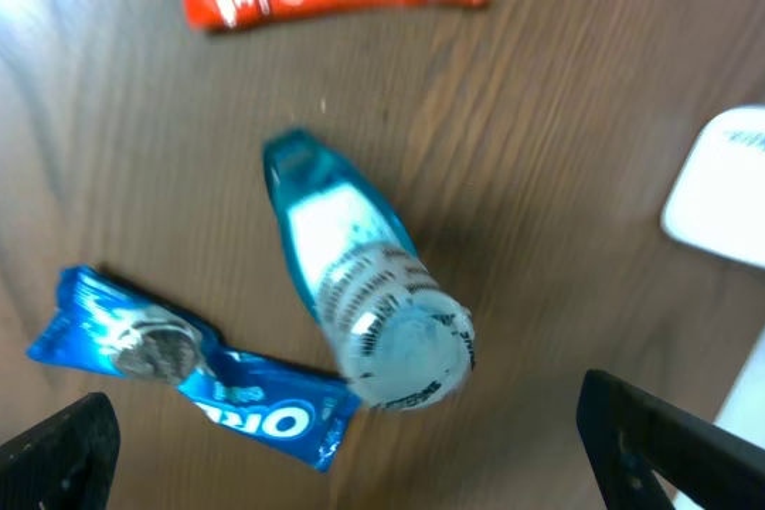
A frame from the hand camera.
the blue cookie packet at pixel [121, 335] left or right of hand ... left
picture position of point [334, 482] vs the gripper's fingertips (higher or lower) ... lower
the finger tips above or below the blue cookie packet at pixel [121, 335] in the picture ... below
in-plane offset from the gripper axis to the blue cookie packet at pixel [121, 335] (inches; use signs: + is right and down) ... [-4.3, 2.6]
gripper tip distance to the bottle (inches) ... 0.9
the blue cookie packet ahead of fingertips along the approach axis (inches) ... 4.9
